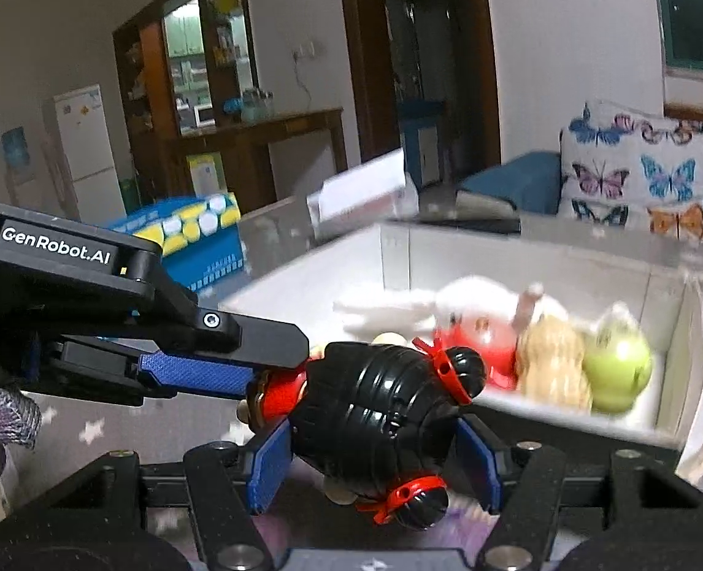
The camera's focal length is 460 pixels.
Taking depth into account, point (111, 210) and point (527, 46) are 3760 millimeters apart.
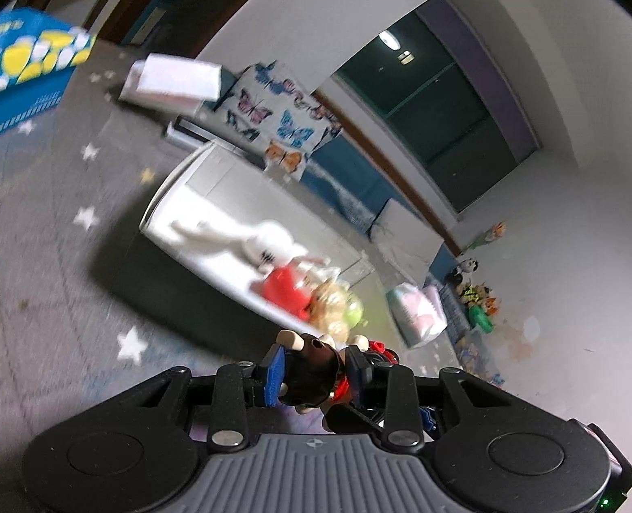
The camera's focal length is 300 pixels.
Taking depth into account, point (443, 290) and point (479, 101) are 1927 millimeters apart.
